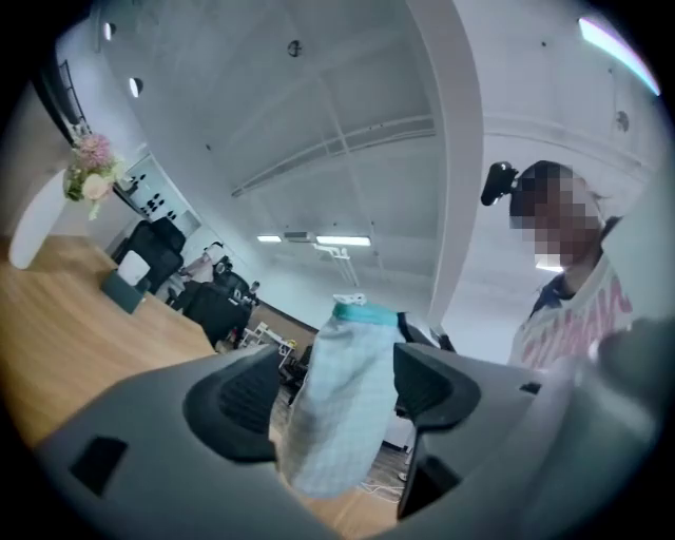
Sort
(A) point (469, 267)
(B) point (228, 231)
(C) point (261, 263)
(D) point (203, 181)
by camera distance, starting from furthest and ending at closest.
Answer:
(C) point (261, 263) → (B) point (228, 231) → (D) point (203, 181) → (A) point (469, 267)

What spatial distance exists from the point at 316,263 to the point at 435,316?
134.96 inches

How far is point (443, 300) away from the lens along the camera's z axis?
178.5 centimetres

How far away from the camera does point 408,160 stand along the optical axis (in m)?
1.841

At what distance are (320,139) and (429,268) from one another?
3160 mm

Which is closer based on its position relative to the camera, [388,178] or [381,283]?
[388,178]

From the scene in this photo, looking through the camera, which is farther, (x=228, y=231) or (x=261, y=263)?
(x=261, y=263)

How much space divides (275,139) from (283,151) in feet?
0.904

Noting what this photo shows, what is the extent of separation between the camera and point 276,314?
4241 millimetres

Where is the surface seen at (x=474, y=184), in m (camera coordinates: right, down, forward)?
(0.836, -0.513, 0.734)

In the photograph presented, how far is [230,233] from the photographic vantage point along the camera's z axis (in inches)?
175.96

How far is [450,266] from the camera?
133.8 centimetres

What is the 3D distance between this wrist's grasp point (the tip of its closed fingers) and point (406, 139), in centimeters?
245.1

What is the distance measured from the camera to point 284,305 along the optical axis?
4286mm

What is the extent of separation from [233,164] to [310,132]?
8.856 ft

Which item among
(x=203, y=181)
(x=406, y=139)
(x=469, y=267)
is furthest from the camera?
(x=203, y=181)

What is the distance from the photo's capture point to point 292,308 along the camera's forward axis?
4.137 m

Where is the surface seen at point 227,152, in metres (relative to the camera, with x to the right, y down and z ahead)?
(-2.886, -2.986, 3.085)

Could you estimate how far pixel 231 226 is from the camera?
4.445 m

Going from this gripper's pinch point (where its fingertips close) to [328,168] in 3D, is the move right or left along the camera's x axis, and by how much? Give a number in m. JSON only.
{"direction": "left", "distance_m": 0.178}

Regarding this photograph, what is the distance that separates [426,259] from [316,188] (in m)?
2.605

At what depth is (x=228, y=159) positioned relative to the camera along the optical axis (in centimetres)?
328.4

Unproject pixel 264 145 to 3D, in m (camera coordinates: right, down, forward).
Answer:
(-1.540, -2.540, 2.641)

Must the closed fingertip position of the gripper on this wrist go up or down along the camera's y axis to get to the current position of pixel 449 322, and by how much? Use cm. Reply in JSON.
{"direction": "down", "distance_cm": 98.0}

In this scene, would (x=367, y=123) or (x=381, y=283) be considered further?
(x=381, y=283)

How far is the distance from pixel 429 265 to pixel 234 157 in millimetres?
5312

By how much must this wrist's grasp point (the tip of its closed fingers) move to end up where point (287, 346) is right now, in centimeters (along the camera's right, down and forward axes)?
(-120.9, 182.5, 330.8)
